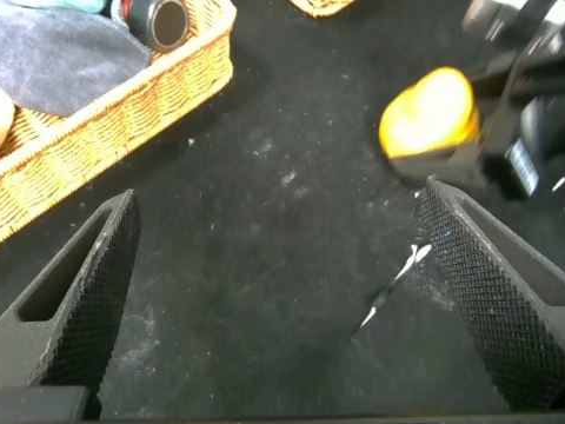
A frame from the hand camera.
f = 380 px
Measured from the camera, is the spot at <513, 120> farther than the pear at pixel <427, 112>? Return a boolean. false
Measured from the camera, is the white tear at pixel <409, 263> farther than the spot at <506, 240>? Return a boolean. true
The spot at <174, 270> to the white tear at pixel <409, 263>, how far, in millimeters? 179
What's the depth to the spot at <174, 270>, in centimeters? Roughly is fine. 28
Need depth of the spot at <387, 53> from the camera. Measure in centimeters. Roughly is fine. 39
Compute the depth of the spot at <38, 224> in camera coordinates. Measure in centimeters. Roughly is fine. 28
